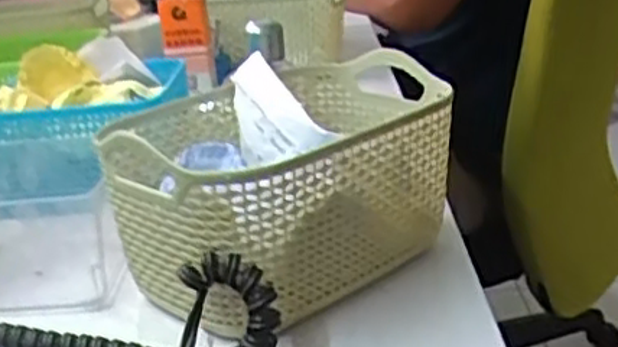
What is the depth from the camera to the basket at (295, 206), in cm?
44.2
